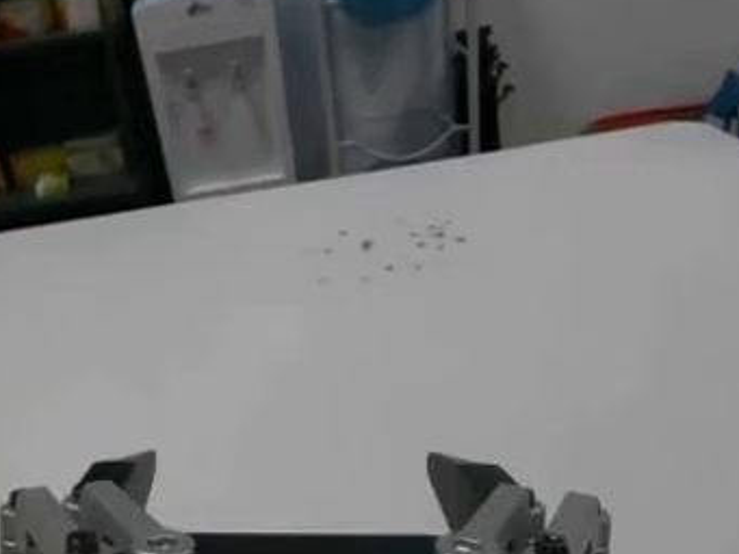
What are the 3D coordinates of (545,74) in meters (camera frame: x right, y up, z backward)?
(0.464, 0.550, -2.046)

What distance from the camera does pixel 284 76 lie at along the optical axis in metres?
1.91

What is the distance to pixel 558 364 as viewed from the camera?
0.41 meters

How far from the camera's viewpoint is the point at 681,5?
2.02 m

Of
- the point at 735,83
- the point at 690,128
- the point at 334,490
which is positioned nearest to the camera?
the point at 334,490

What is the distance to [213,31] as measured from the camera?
1.49 metres

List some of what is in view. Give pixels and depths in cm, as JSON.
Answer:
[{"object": "bare table", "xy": [425, 312], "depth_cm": 46.1}]

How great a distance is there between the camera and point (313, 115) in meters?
1.98

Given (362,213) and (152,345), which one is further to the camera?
(362,213)

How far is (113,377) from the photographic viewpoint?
0.42 meters

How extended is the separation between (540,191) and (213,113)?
3.741 feet

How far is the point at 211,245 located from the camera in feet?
1.90

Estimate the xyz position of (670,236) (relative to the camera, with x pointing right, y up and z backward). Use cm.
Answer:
(20.1, 2.7, -52.0)

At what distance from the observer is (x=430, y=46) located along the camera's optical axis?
196.4 cm

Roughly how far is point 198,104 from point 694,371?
1.38 m

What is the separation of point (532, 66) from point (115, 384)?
5.990 feet

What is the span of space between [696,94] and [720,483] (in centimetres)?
204.9

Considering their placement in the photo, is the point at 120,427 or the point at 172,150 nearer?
the point at 120,427
